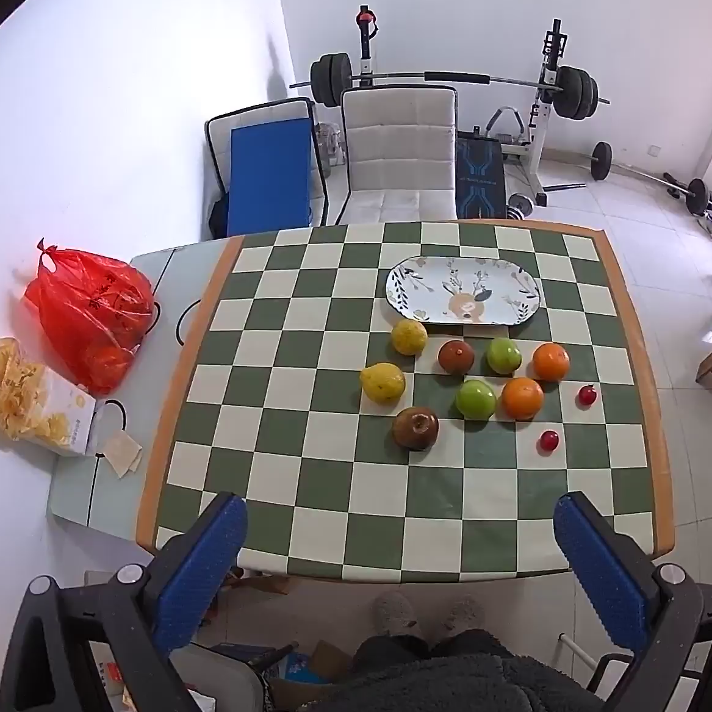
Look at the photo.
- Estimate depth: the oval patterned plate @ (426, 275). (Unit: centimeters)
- 68.2 cm or so.
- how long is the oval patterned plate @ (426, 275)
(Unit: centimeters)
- I'd say 28.7 cm.
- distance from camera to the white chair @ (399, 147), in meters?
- Roughly 1.157 m.
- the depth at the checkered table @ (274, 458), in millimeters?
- Close to 545 mm.
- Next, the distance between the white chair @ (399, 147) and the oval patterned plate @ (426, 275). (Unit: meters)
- Somewhere around 0.807 m.
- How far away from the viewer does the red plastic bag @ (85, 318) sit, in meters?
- Roughly 0.516 m from the viewpoint.
